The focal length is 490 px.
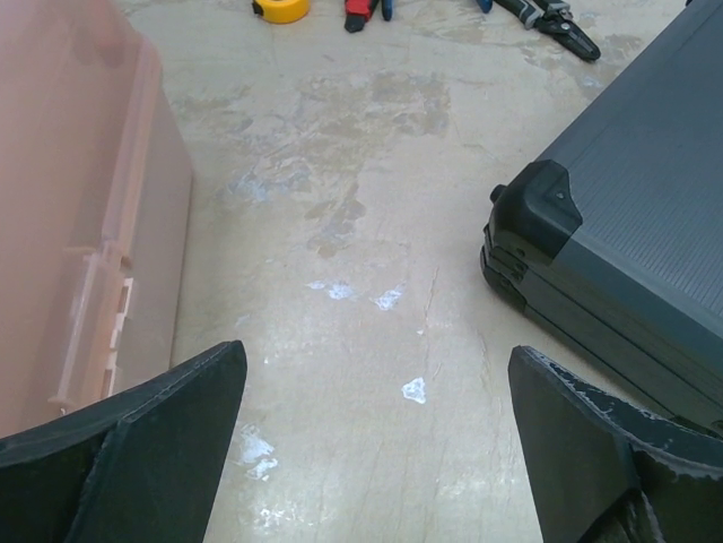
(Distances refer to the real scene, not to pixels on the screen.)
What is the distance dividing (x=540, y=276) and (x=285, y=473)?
20.1 centimetres

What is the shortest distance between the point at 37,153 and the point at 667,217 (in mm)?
322

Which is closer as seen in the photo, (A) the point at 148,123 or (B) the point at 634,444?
(B) the point at 634,444

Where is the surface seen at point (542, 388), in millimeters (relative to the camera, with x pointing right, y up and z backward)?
(43, -28, -112)

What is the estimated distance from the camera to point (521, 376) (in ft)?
0.426

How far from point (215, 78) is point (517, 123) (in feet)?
0.955

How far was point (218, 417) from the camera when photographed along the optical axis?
12.9cm

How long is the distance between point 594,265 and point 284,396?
213 mm

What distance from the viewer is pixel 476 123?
43.5 centimetres

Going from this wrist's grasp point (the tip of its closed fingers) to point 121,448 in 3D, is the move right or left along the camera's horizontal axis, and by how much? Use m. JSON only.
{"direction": "left", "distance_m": 0.045}

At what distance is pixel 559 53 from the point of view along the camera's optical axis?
472mm

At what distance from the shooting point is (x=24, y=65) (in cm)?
22.4

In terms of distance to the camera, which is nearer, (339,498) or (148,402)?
(148,402)

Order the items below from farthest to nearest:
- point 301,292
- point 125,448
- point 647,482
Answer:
point 301,292 → point 125,448 → point 647,482

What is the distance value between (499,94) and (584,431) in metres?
0.423

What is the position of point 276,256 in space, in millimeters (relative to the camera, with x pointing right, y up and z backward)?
(-65, 12, -383)

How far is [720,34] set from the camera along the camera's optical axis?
33.2 cm

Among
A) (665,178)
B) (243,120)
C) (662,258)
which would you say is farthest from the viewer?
(243,120)

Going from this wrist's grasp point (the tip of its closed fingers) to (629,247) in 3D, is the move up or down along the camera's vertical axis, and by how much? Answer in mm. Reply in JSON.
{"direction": "up", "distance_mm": 38}

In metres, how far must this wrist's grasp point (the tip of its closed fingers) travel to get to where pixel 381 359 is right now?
0.195

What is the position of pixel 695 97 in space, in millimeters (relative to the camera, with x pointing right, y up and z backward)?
(222, 116, -305)

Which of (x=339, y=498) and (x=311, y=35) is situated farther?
(x=311, y=35)

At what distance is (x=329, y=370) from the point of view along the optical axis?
0.338m

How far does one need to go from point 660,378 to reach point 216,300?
0.987 ft

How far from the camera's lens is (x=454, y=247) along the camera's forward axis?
376mm

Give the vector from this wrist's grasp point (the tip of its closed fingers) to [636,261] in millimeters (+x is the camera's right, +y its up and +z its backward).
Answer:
(144, 30, -103)

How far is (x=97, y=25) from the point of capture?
0.273m
